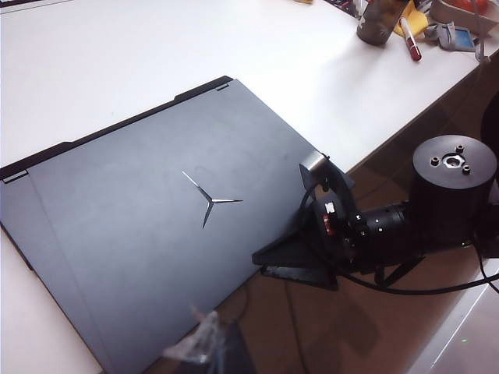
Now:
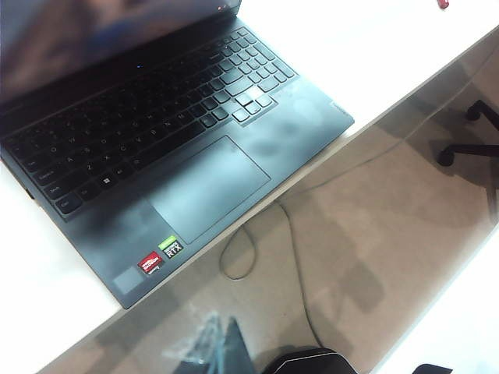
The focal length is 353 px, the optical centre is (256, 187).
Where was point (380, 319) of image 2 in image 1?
[377, 363]
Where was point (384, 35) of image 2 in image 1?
[363, 87]
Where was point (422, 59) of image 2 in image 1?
[400, 109]
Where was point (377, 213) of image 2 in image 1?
hidden
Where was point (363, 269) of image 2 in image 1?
[357, 310]
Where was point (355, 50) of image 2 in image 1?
[336, 101]
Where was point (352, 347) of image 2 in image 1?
out of view
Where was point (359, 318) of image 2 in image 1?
[355, 362]
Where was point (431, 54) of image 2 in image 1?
[408, 103]
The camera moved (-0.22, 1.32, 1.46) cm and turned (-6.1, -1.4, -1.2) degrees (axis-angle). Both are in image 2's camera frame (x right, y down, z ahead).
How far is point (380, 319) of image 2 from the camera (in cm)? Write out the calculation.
Match in image 1: (377, 363)
Lens distortion: small
Corrected for the turn = (377, 363) rotated by (6.1, 1.4, 1.2) degrees = (378, 322)
Disparity in y = 322 - 319 = 3 px, too small to triangulate
Estimated depth ~ 119.4 cm
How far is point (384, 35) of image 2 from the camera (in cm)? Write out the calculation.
Match in image 1: (363, 87)
Lens distortion: small
Corrected for the turn = (363, 87) rotated by (6.1, 1.4, 1.2) degrees = (379, 46)
Disparity in y = 46 - 35 = 11 px
Pixels from centre = 46 - 187 = -141 px
Depth = (focal length * move down - pixels from centre * move ahead) / disparity = (353 * 1.32 - (-141) * 1.46) / 11 = (465.96 - (-205.86)) / 11 = 671.82 / 11 = 61.1 cm
